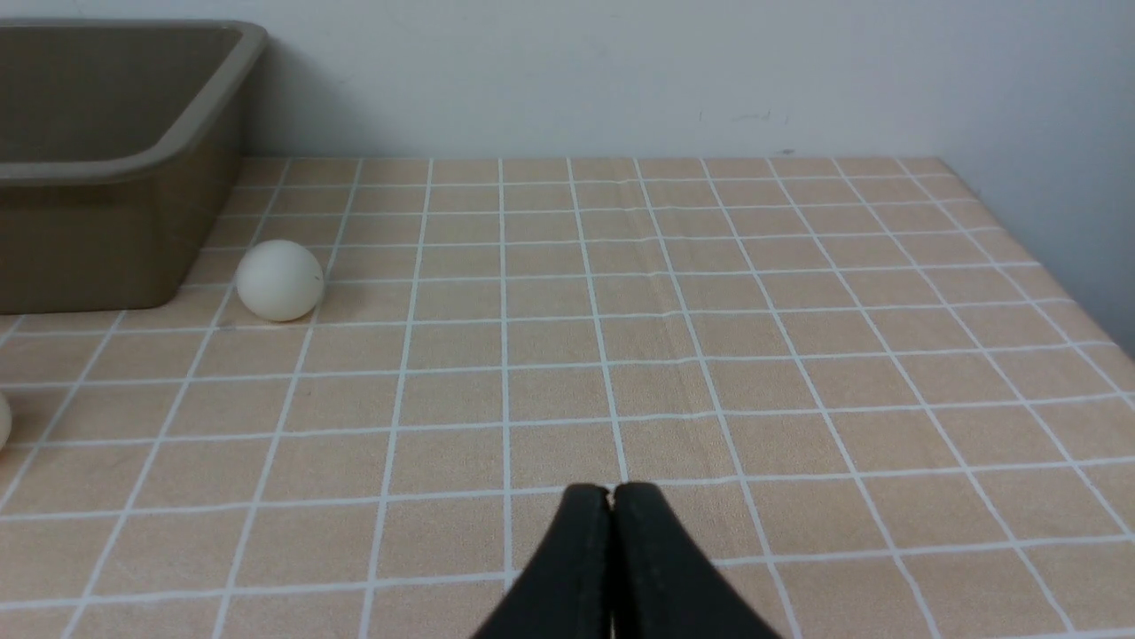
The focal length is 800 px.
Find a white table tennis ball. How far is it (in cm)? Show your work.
Position in the image: (277, 272)
Edge pixels: (280, 240), (280, 320)
Apparent span = 320 − 240 = 80 px
Physical span ≈ 4.0 cm
Distance = focal length × physical span ÷ apparent span = 800 × 4.0 ÷ 80 = 40.0 cm
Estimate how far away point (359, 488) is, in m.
0.32
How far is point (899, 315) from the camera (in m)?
0.42
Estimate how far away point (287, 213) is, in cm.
50.1
